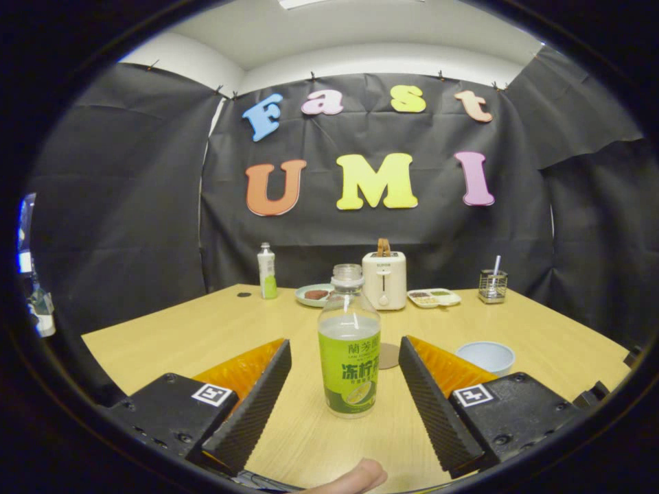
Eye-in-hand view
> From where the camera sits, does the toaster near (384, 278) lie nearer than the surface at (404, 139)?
yep
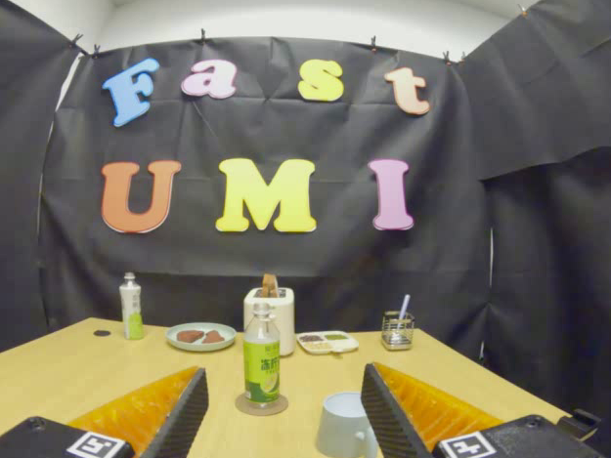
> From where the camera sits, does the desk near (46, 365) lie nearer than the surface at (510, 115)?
yep
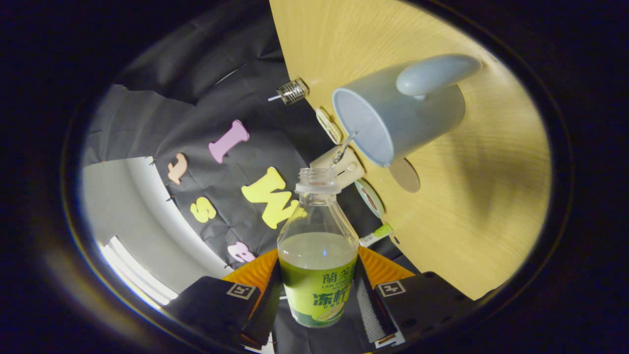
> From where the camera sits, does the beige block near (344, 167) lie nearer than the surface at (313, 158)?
yep
